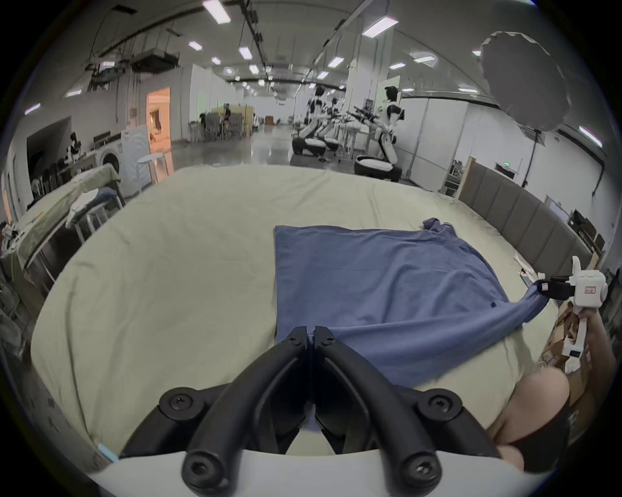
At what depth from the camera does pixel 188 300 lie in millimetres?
241

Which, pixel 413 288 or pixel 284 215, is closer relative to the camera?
pixel 413 288

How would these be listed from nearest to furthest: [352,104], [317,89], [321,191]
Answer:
[321,191], [317,89], [352,104]

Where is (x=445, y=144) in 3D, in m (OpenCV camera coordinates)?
(2.195, -1.719, 2.143)

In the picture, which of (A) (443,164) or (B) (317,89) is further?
(B) (317,89)

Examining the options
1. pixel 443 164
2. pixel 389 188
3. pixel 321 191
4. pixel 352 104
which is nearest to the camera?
pixel 321 191

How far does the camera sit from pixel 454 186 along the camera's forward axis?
127.37 inches

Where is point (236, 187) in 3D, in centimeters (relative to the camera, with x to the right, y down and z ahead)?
(-27.6, -23.1, 62.5)

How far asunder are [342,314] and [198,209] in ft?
1.574

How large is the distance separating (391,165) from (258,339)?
289.9 cm

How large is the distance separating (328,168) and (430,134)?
2.051 metres

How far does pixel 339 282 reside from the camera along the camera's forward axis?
1.045ft

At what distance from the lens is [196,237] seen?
365 millimetres

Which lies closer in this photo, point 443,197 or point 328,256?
point 328,256

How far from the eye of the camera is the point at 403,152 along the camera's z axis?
3299mm

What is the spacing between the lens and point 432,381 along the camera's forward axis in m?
0.156

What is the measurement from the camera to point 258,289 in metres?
0.283

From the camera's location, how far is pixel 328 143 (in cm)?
440.1

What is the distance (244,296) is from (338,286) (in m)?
0.157

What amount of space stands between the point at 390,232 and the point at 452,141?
9.786 ft

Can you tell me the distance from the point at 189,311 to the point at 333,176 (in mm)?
861

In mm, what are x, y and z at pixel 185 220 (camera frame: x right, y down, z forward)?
(-336, -77, 416)

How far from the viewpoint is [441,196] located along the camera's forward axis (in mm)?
1068
